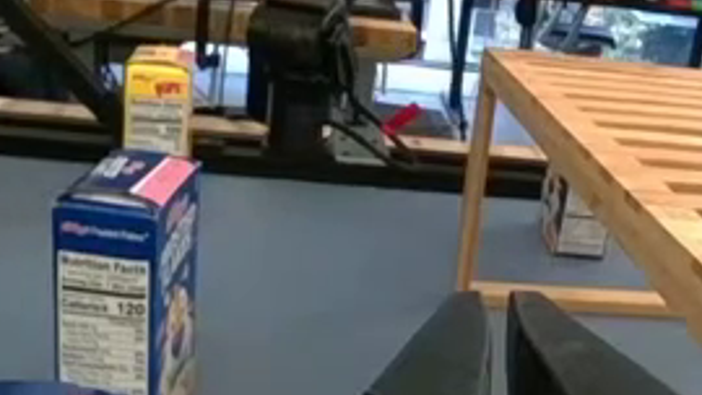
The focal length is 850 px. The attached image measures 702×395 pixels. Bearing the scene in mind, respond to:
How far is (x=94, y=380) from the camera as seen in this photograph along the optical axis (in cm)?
35.8

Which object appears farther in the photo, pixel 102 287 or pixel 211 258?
pixel 211 258

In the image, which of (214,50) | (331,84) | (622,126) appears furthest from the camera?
(214,50)

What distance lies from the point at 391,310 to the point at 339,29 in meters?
0.285

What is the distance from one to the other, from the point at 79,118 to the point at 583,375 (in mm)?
775

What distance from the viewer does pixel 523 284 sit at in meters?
0.592

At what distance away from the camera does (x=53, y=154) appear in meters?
0.769

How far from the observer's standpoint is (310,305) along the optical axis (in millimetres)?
534

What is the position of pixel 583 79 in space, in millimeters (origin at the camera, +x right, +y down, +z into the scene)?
(122, -61, 431)

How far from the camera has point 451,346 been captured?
8.7 centimetres

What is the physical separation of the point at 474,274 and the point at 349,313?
117mm

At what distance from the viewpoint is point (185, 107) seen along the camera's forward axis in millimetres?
638

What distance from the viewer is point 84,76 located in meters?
0.755

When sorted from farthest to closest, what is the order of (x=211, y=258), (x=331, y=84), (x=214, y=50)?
1. (x=214, y=50)
2. (x=331, y=84)
3. (x=211, y=258)

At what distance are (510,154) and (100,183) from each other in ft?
1.713

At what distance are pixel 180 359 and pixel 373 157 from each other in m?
0.427

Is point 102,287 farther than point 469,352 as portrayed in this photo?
Yes

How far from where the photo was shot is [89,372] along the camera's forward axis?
14.05 inches

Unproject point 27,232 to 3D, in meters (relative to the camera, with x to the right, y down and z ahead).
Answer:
(-0.219, 0.024, 0.599)

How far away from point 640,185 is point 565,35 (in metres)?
3.820

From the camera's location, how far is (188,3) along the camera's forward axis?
1.753 meters

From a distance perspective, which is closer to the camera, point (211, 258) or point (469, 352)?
point (469, 352)

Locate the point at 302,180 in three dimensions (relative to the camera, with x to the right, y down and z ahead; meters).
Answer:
(-0.041, -0.015, 0.776)
